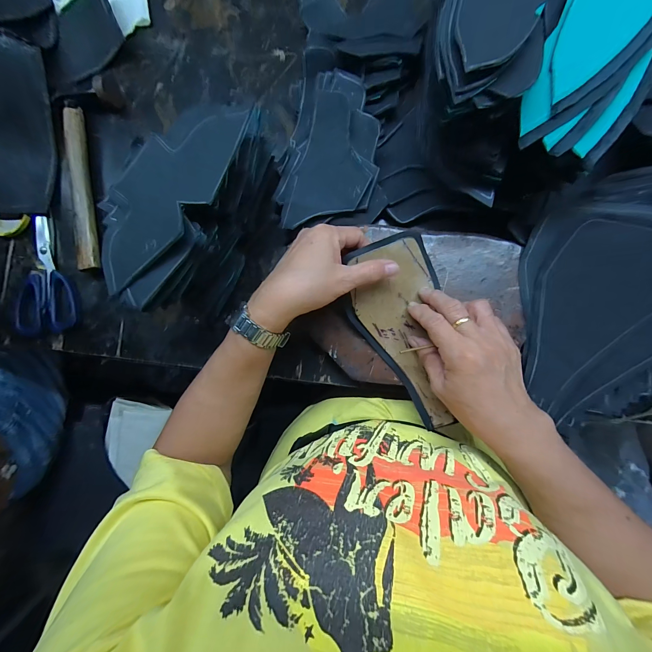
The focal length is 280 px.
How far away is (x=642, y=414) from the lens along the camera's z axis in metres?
0.299

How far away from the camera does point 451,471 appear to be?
0.249 meters

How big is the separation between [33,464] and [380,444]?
70.1 cm

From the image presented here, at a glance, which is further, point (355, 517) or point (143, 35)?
point (143, 35)

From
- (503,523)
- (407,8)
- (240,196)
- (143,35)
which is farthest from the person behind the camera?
(143,35)

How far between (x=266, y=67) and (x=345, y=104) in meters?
0.156

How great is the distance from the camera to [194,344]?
0.359 meters

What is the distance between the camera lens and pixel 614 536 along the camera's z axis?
21.9cm

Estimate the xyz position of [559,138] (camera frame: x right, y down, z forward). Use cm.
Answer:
(18.3, -14.7, 22.2)

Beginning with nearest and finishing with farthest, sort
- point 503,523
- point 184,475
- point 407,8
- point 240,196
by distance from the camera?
point 503,523 < point 184,475 < point 240,196 < point 407,8

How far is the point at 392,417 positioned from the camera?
0.334 meters

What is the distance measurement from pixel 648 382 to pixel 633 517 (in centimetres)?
13.6

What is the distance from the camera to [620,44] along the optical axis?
21.1 centimetres

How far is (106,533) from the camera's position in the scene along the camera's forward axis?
0.227 meters

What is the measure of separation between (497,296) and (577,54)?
19.8 cm

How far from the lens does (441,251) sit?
12.39 inches

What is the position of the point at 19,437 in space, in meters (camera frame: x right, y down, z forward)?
(-0.560, 0.203, 0.516)

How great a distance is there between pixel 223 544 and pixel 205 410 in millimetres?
114

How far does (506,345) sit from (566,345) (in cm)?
10.0

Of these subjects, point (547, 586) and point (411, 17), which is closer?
point (547, 586)

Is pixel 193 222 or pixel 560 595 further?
pixel 193 222

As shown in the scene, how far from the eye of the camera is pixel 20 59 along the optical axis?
0.329 m

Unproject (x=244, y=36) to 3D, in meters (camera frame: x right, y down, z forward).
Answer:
(-0.106, -0.373, 0.365)
